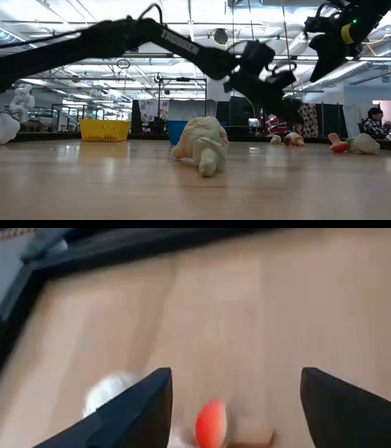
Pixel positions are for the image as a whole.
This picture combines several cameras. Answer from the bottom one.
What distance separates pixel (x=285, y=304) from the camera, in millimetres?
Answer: 187
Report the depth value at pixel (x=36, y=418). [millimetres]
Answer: 210
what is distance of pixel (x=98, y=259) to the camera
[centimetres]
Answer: 27.0
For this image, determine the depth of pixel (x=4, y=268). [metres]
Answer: 2.175
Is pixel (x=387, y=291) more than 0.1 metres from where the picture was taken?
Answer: Yes.
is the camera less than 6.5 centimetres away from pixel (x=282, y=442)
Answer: No.
